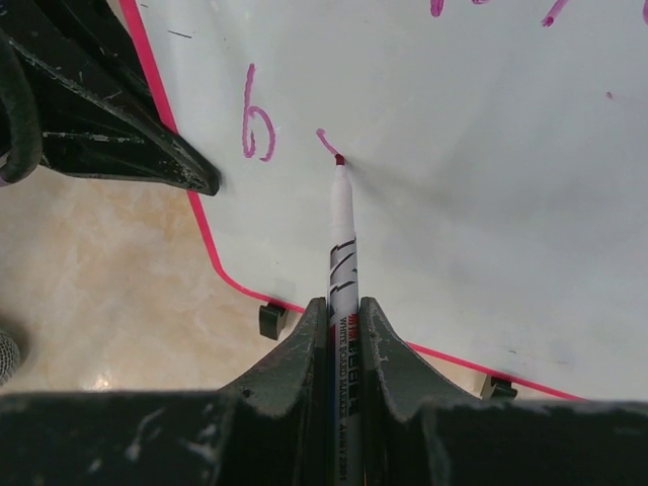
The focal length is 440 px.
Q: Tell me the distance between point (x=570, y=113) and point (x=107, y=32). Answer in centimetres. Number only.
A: 17.9
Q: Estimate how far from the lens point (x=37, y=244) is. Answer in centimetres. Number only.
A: 35.9
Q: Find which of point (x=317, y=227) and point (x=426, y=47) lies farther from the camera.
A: point (x=317, y=227)
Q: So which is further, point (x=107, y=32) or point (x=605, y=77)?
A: point (x=107, y=32)
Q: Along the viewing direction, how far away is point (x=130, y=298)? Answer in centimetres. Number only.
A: 34.3
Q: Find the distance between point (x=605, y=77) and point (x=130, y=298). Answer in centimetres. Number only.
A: 33.2
